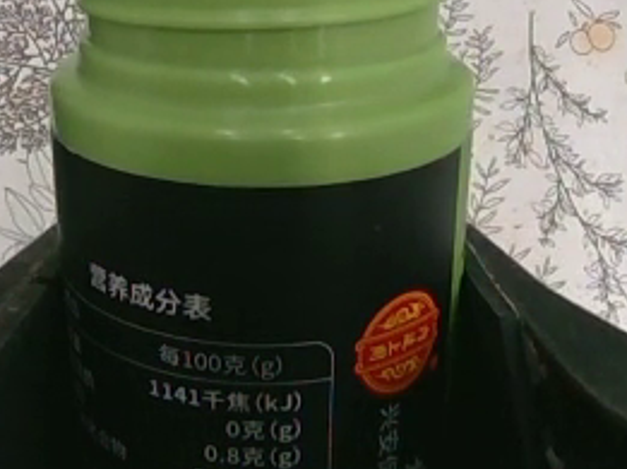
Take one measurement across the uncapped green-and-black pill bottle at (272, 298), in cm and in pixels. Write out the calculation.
Actual size ≈ 4.4 cm
Edge pixels: (66, 298), (455, 298)
Apparent size = 455 - 66 = 389 px
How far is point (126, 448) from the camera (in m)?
0.104
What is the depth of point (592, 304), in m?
0.298
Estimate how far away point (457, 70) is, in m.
0.103
